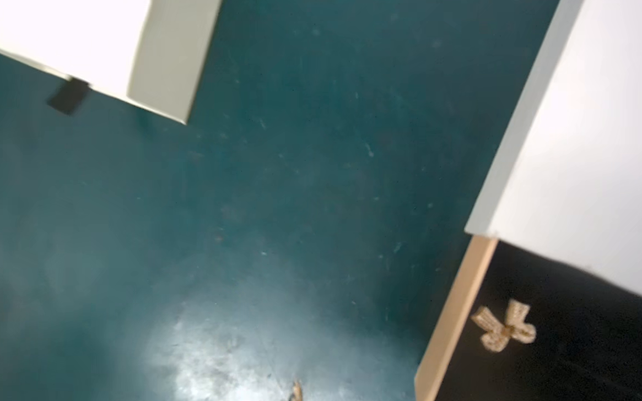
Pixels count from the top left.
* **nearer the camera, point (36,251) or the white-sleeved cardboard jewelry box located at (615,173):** white-sleeved cardboard jewelry box located at (615,173)
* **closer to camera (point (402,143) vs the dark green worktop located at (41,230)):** point (402,143)
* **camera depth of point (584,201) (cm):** 9.9
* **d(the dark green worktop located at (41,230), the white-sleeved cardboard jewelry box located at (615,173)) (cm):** 22.4
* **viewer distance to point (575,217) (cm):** 9.9
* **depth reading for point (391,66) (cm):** 14.8
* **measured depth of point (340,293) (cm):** 14.5
